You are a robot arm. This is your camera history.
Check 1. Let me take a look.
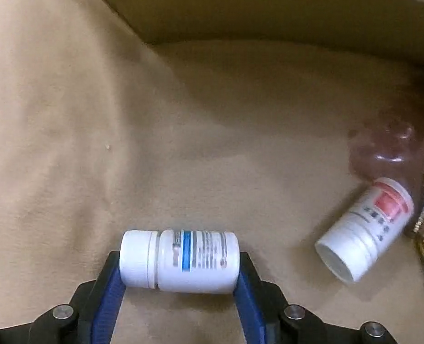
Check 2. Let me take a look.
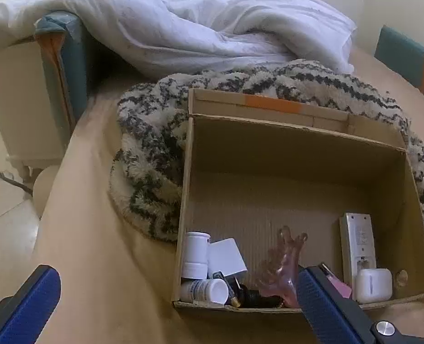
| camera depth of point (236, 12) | 70 cm |
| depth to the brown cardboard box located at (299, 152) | 33 cm |
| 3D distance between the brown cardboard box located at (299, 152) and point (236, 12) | 56 cm |
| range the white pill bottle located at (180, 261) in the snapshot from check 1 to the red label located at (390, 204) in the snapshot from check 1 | 10 cm |
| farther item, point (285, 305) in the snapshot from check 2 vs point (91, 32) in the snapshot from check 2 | point (91, 32) in the snapshot from check 2 |
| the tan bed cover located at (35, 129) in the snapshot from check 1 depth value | 12 cm |
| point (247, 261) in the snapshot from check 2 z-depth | 32 cm |
